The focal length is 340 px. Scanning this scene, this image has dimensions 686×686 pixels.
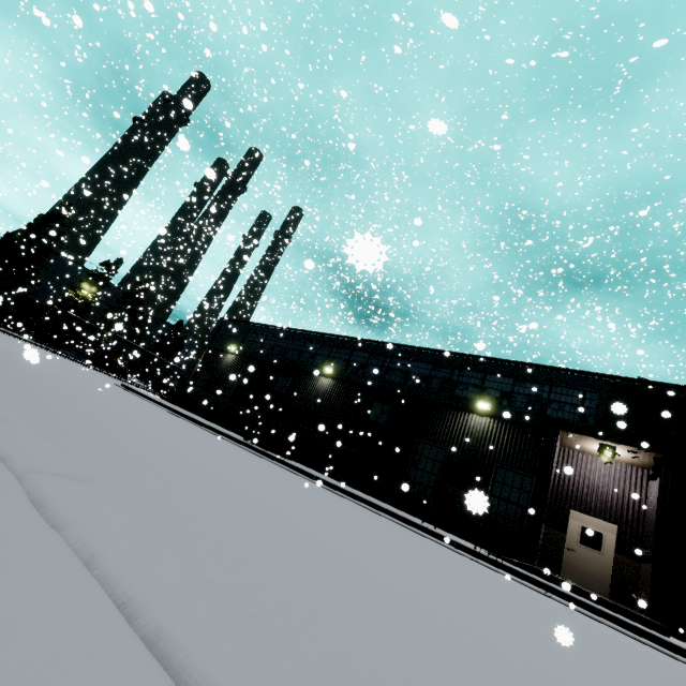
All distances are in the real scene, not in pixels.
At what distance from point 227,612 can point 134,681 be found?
35 centimetres

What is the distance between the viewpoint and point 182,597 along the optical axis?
972 millimetres

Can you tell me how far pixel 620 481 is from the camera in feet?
44.7

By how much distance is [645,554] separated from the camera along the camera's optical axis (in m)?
11.8

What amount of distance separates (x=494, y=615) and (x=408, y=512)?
459 inches

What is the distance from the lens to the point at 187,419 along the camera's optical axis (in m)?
17.4

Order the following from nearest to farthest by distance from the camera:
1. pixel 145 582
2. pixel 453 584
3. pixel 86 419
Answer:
pixel 145 582 < pixel 453 584 < pixel 86 419

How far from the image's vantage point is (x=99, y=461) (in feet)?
10.5

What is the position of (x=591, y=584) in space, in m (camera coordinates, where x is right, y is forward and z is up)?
(9.20, 12.72, -8.96)

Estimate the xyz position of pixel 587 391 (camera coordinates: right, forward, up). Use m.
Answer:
(10.00, 14.01, -1.99)

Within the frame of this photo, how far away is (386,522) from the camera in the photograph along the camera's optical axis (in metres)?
9.81

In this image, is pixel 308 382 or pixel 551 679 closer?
pixel 551 679

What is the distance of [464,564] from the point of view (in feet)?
26.1

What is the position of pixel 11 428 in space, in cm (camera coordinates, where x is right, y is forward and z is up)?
(-181, 187, -46)

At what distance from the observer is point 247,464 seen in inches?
352

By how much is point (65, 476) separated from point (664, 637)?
1248 centimetres

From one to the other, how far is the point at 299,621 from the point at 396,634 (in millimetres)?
821

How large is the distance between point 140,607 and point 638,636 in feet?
39.8

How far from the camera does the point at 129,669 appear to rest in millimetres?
693

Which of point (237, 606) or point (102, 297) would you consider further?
point (102, 297)

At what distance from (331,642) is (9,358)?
12.1m

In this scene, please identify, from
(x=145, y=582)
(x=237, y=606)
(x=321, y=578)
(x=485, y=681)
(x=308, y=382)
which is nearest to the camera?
(x=145, y=582)

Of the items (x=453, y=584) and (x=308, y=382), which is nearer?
(x=453, y=584)
